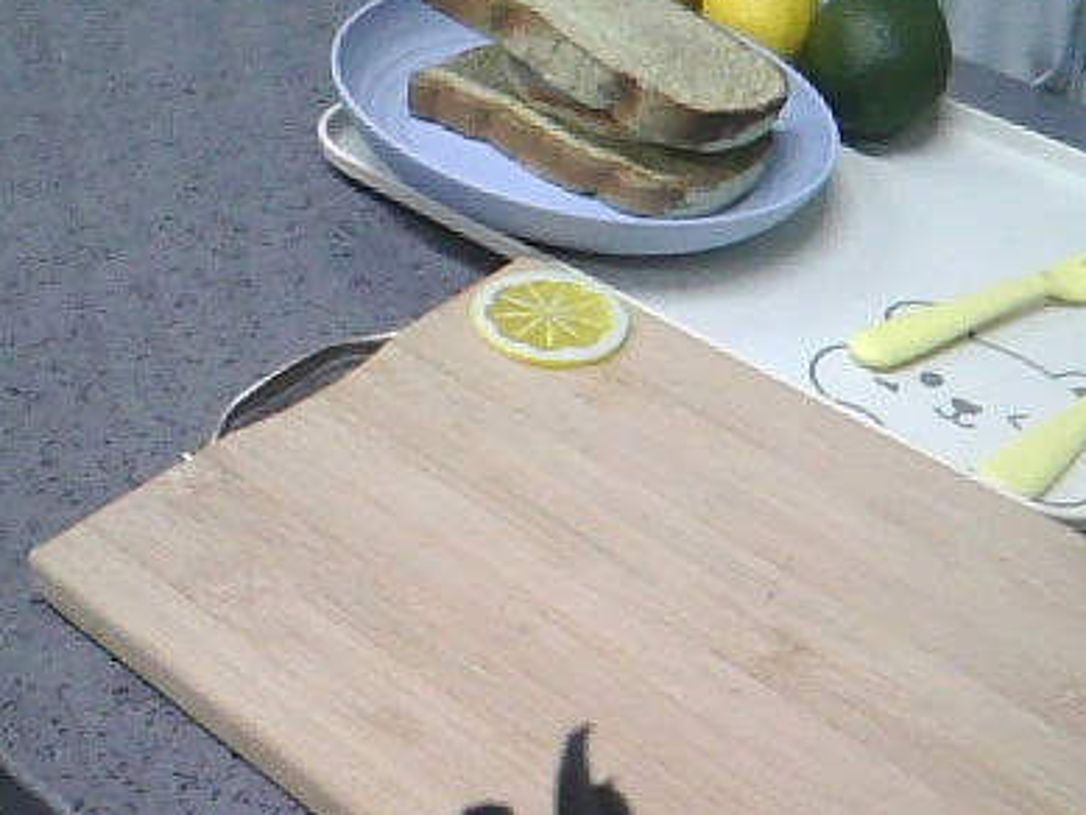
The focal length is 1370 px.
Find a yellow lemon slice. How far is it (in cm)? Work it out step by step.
Pixel: (545, 316)
Endpoints: (473, 319), (629, 319)
Apparent size = 629 - 473 = 156 px
Physical size ~ 5.8 cm
Distance = focal length * physical size / apparent size = 1370 * 5.8 / 156 = 50.9 cm
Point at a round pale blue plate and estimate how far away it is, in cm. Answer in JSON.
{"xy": [392, 37], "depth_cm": 62.8}
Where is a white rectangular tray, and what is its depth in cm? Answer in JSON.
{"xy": [981, 199], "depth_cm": 63.8}
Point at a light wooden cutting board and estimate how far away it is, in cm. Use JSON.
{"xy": [986, 796], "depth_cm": 36.9}
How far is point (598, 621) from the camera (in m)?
0.401
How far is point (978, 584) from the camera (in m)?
0.429
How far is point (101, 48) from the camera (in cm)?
65.8
